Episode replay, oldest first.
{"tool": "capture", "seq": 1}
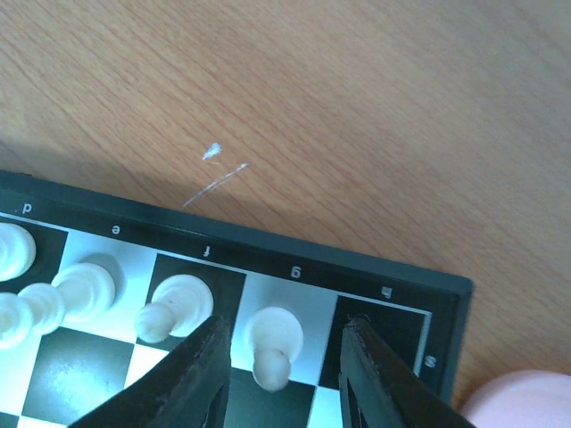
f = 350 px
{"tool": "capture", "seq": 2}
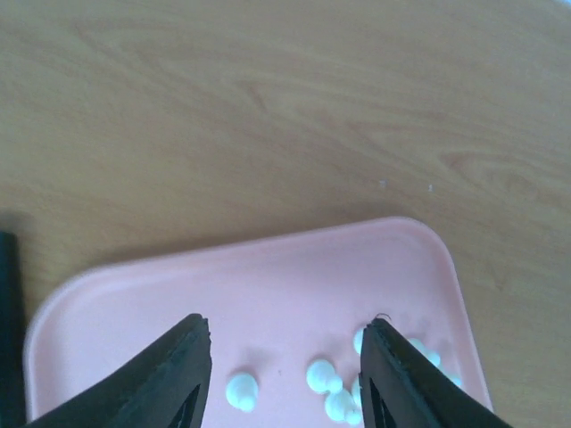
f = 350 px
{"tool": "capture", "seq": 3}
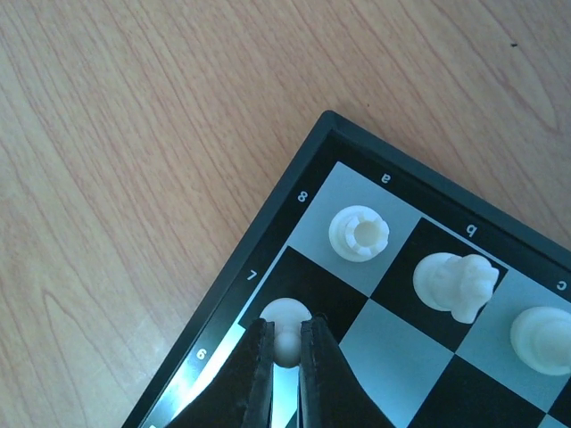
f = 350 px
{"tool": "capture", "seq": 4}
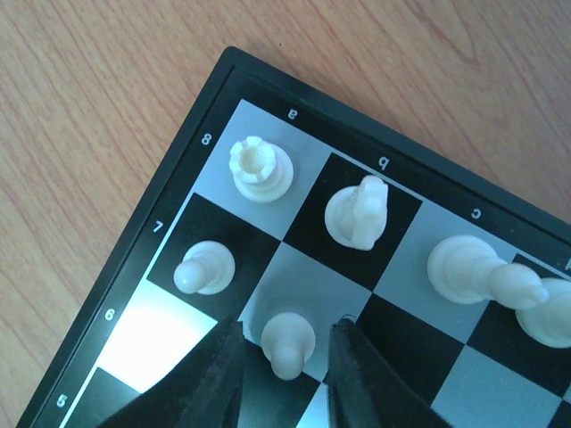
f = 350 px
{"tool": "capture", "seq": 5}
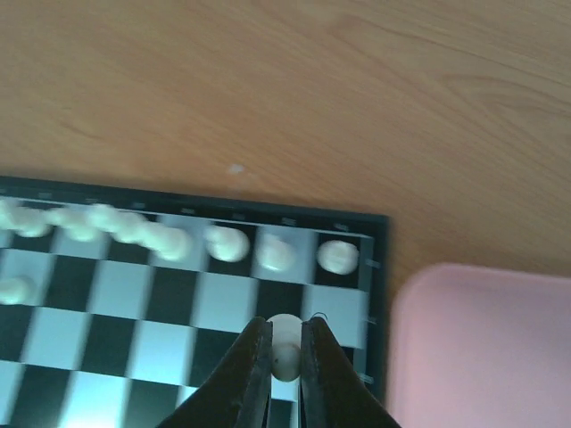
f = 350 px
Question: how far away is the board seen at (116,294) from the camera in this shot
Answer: 20.5 cm.

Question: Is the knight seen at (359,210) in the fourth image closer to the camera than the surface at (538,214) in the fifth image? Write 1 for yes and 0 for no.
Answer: 1

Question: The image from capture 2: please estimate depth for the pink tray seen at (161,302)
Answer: 17.3 cm.

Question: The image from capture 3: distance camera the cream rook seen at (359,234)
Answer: 8.9 cm.

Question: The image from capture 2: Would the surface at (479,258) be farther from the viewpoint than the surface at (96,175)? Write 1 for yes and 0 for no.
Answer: 1

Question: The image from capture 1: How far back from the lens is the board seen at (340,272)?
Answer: 11.9 cm.

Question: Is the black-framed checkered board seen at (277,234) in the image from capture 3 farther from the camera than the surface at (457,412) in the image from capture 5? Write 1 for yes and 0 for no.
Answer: 0

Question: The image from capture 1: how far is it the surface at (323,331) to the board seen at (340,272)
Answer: 2.1 cm.

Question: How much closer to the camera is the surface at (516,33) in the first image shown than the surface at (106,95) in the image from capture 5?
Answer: 11.8 cm.

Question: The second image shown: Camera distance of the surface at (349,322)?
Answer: 19.6 cm.

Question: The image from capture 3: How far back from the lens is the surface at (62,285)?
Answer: 14.1 cm.

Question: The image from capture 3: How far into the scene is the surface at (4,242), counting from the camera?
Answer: 14.4 cm.

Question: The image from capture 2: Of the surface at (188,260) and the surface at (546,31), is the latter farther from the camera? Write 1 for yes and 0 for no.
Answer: 1

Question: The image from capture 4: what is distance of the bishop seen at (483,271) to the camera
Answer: 8.2 cm.

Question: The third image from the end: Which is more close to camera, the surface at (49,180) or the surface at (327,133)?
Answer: The surface at (327,133).

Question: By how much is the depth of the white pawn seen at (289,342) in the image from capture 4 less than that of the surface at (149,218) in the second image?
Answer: 9.3 cm.

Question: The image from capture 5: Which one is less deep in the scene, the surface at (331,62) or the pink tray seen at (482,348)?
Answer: The pink tray seen at (482,348).

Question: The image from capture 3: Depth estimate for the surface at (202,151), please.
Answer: 13.9 cm.

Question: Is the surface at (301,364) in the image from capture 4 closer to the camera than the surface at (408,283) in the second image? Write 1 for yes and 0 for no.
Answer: 1

